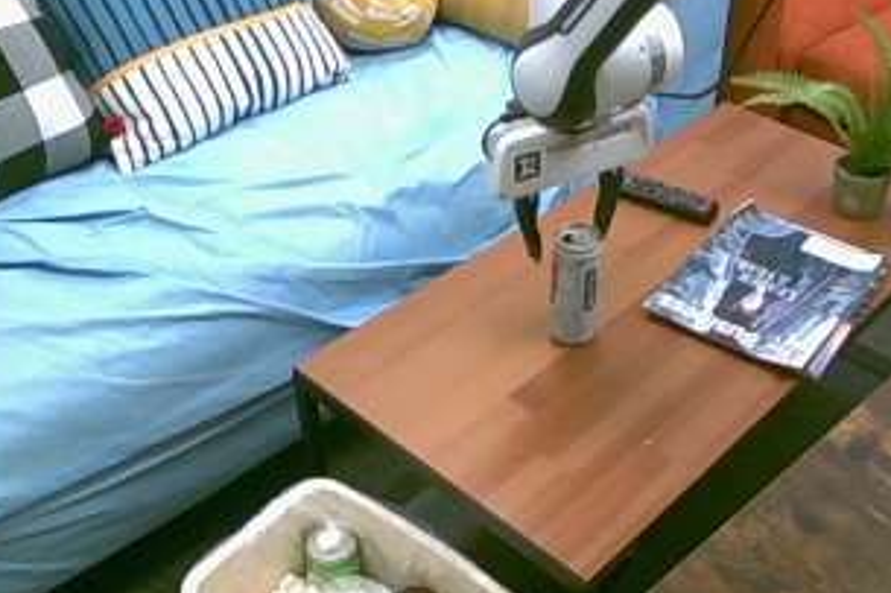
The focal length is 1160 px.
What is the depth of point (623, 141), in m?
1.278
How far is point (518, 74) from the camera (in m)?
1.069
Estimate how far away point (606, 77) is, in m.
1.055
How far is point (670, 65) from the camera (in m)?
1.107
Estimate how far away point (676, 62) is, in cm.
111.1
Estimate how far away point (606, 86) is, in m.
1.059
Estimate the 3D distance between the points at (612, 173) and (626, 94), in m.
0.224
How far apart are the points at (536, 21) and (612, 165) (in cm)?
20.4
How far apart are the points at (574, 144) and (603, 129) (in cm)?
3.8
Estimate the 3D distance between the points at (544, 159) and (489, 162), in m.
0.060
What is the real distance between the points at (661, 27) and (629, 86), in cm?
6.8
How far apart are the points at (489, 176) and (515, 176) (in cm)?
2.8
